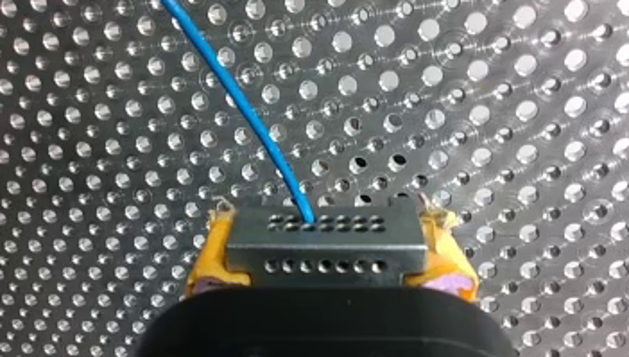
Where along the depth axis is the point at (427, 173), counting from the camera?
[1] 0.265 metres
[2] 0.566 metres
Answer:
[1] 0.265 metres
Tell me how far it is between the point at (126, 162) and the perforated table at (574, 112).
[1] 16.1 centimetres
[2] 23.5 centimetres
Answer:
[2] 23.5 centimetres
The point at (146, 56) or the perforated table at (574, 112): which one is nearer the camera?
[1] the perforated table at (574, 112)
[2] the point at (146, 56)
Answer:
[1] the perforated table at (574, 112)
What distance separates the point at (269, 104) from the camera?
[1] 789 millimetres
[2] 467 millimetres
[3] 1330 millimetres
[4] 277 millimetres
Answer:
[4] 277 millimetres
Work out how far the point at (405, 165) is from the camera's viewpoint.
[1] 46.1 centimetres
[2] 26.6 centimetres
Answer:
[2] 26.6 centimetres
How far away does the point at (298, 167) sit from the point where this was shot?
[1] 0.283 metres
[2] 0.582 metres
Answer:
[1] 0.283 metres
